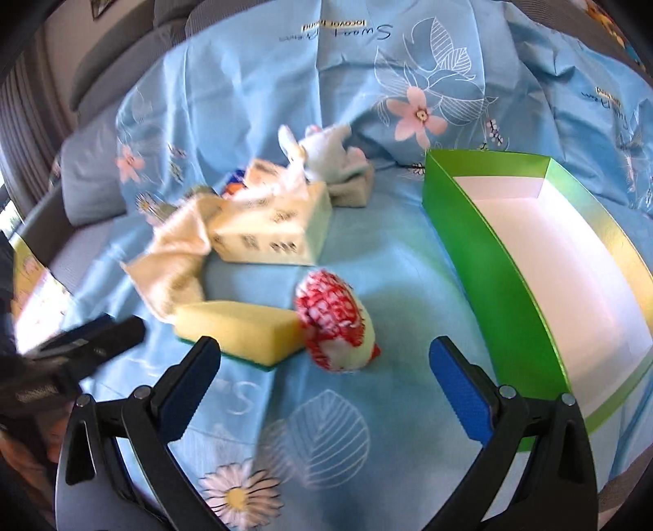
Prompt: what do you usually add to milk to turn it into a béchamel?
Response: a roux of butter and flour

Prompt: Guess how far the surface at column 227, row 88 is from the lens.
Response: 32.2 cm.

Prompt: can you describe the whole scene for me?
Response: a light blue cloth printed with flowers and leaves is spread over what looks like a grey sofa. a few small things sit in the middle, including a yellow sponge, a soft toy, a tissue pack and a rounded red and white object, with an open box off to the right. black gripper jaws come in from the bottom of the frame.

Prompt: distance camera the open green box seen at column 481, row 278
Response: 16.2 cm.

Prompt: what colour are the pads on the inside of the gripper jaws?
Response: they're blue.

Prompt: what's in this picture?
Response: a robot gripper is reaching over a blue floral cloth with a sponge, a tissue pack, a small plush toy and some other odds and ends on it.

